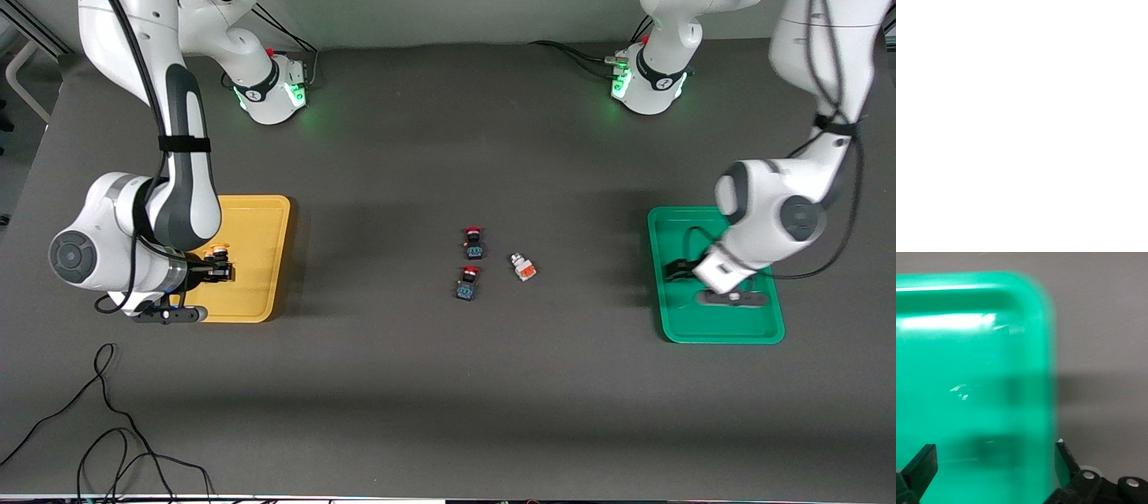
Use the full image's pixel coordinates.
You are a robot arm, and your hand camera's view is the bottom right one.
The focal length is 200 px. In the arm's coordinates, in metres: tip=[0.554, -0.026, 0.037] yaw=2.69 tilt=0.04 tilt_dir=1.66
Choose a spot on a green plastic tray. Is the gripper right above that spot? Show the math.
Green plastic tray: at (944, 357)
Where the gripper would land: (998, 437)
Error right in the image ≈ -0.048 m
Error up in the image ≈ 0.081 m
Image right, in the arm's axes = (cos(yaw), sin(yaw)) = (cos(2.69), sin(2.69)) = (-0.900, 0.436)
Image up, in the arm's axes = (-sin(yaw), cos(yaw)) = (-0.436, -0.900)
Move = error right * image right + error up * image up = -0.048 * (-0.900, 0.436) + 0.081 * (-0.436, -0.900) = (0.008, -0.094) m
Goal = tip + move = (0.554, -0.026) + (0.008, -0.094) = (0.562, -0.120) m
Length of the move = sqrt(0.008^2 + (-0.094)^2) = 0.094 m
Lined up (within 0.02 m)? 0.094 >= 0.02, so no
